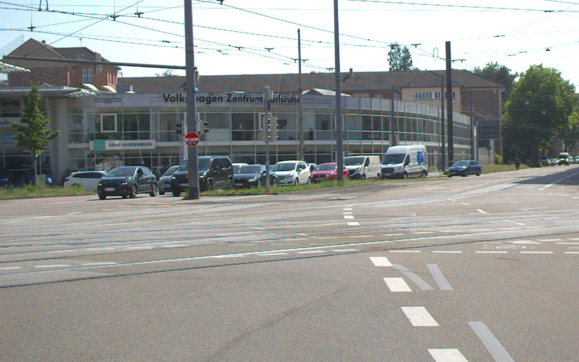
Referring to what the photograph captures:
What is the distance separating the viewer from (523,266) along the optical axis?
59.4ft

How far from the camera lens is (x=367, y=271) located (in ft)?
57.1

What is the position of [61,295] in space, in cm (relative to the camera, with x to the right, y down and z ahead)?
(-264, 132, 1493)

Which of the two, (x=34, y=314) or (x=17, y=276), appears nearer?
(x=34, y=314)

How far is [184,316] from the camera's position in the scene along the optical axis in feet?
43.1

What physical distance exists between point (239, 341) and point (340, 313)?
7.42ft

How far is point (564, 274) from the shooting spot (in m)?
17.0

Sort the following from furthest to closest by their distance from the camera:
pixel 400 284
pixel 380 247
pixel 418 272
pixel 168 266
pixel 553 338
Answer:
pixel 380 247, pixel 168 266, pixel 418 272, pixel 400 284, pixel 553 338

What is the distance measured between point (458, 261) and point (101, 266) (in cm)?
526

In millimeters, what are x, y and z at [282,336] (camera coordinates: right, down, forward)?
(-64, 1402, 11683)

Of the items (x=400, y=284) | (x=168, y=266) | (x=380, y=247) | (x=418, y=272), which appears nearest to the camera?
(x=400, y=284)

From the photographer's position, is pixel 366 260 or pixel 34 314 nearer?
pixel 34 314

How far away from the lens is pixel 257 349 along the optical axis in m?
10.9

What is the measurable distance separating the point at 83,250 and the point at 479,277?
822 centimetres

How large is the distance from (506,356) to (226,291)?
545cm

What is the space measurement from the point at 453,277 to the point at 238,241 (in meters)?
7.89

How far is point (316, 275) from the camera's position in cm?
1699

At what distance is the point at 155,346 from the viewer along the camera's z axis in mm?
11119

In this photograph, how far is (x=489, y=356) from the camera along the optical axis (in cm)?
1053

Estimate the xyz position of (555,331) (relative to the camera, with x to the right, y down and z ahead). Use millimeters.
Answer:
(2502, 1401, 12009)

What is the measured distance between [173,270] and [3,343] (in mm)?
6629

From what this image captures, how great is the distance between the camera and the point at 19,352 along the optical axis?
1065 centimetres

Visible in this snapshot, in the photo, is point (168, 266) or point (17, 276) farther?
point (168, 266)
